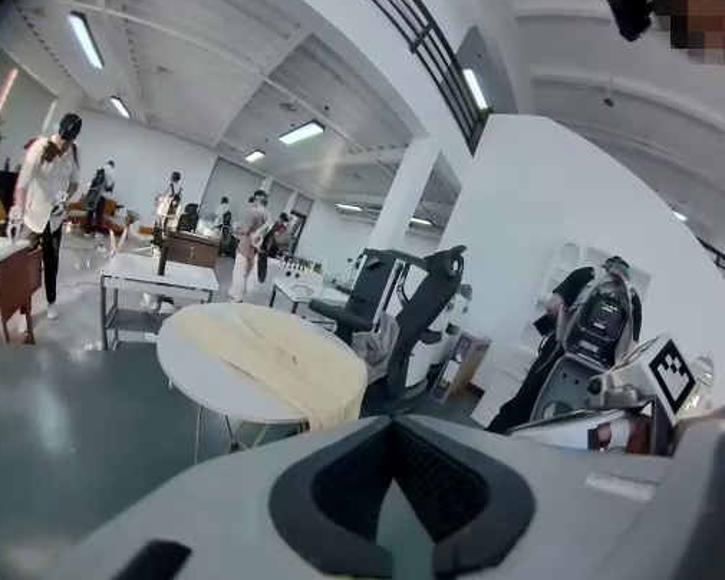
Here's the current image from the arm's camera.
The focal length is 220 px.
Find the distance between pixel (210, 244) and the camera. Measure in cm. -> Pixel (210, 244) sits about 303.1 cm away.
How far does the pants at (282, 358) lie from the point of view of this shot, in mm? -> That's 466 mm.
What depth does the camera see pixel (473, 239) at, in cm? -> I'd estimate 238.9 cm.
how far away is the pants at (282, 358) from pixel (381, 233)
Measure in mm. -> 1873 mm
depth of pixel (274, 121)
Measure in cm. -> Somewhere near 316.8 cm.
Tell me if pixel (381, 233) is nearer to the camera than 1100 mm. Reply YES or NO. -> NO.
